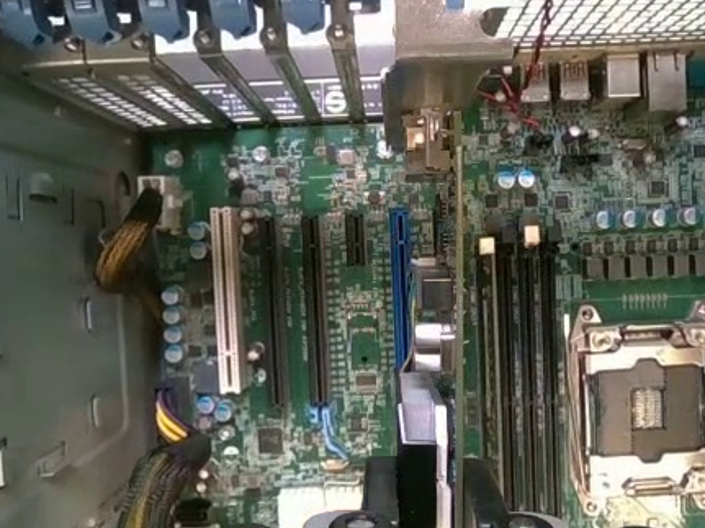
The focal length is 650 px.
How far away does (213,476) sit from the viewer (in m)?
0.31

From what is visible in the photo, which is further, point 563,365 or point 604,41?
point 563,365

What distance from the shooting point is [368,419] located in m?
0.31

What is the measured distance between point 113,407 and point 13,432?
0.07 m

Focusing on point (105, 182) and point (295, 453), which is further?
point (295, 453)

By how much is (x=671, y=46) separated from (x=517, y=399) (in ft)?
0.55

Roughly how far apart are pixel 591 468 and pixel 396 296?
12.5cm

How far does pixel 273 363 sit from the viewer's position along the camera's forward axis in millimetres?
306

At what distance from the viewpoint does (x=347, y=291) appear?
30.6 cm

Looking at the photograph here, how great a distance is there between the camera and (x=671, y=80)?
0.879 feet

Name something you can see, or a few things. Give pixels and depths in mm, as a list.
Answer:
- blue slot clips [236,8]: 181 mm
- motherboard [350,324]: 306 mm

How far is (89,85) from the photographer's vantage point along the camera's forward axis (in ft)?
0.73

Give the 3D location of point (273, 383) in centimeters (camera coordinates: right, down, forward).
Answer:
(-3.7, 5.6, 30.5)

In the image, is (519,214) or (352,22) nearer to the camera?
(352,22)

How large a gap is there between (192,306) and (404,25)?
0.19 metres

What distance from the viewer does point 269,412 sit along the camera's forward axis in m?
0.31

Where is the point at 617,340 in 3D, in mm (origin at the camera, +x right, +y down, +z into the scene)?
(125, 36, 297)

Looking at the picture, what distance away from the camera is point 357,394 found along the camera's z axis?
1.008ft
